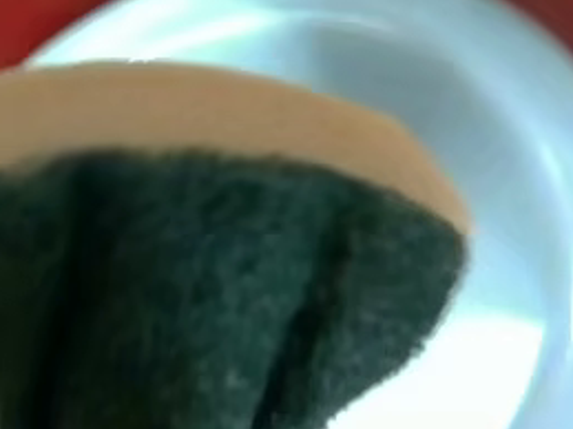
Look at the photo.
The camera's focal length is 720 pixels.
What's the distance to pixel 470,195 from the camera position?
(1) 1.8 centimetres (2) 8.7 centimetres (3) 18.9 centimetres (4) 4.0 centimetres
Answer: (3) 18.9 centimetres
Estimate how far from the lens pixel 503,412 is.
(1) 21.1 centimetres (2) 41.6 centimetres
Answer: (1) 21.1 centimetres
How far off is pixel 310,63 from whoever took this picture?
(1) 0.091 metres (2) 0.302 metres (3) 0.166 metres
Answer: (3) 0.166 metres
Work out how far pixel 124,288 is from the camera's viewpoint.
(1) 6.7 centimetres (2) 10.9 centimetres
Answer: (1) 6.7 centimetres
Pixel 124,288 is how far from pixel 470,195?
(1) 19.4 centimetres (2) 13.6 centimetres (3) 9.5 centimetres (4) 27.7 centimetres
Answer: (2) 13.6 centimetres
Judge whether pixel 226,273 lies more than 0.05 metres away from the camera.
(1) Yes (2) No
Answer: (1) Yes
